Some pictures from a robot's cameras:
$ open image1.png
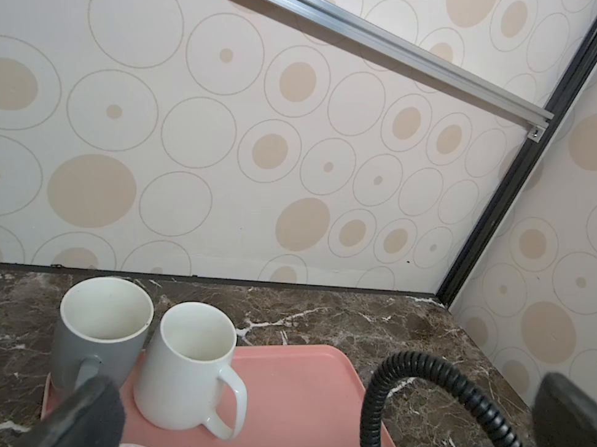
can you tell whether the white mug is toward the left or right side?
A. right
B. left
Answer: B
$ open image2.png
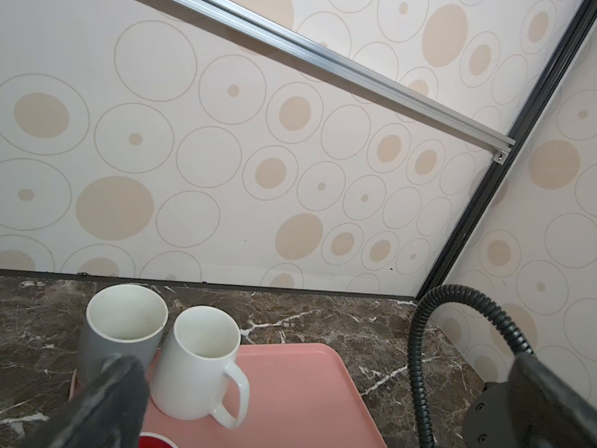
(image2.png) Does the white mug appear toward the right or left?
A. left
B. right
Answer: A
